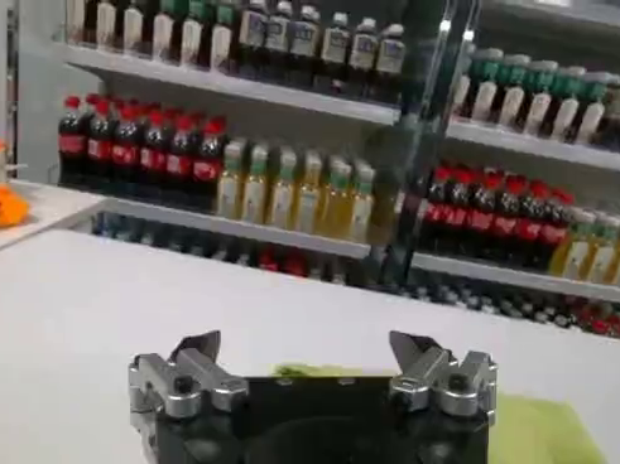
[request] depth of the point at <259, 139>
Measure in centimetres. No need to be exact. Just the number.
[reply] 135
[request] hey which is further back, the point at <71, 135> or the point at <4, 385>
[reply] point at <71, 135>
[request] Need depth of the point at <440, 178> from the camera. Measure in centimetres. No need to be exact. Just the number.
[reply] 116
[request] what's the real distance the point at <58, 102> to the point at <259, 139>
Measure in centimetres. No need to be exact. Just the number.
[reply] 75
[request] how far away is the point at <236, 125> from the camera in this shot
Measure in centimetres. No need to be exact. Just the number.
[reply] 135
